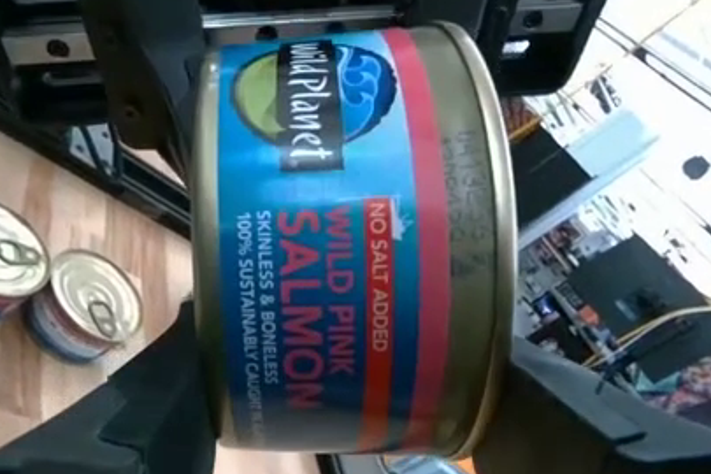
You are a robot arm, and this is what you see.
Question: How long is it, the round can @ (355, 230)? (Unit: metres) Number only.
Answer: 0.071

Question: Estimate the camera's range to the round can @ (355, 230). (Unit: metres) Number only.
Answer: 0.084

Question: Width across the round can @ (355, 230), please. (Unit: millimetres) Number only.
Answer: 47

